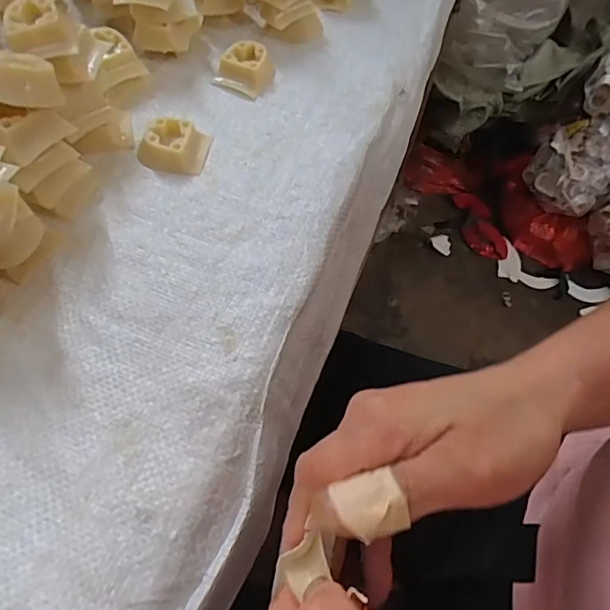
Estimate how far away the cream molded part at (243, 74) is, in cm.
38.5
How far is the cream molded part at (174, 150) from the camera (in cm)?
34.3
